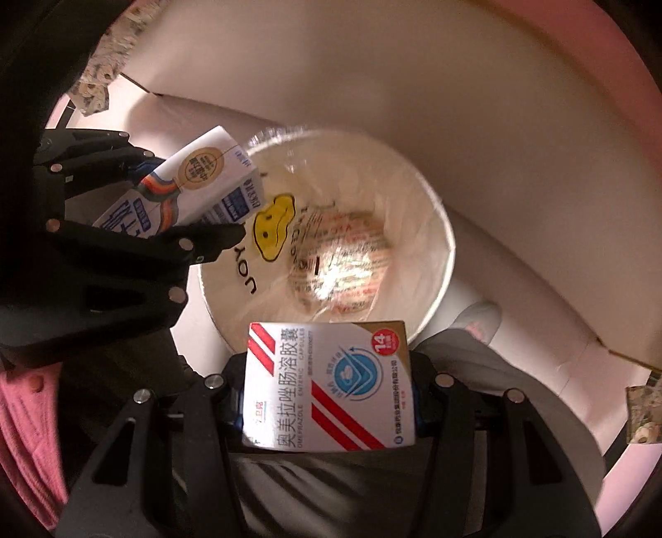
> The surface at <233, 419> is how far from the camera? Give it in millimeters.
63 mm
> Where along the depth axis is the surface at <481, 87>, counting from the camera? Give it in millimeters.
167 mm
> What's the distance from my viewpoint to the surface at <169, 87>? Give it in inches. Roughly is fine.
20 in
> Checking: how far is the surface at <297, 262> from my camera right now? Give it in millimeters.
468 mm
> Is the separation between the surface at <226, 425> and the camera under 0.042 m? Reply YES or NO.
NO
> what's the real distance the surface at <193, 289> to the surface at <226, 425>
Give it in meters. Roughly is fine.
0.59 m
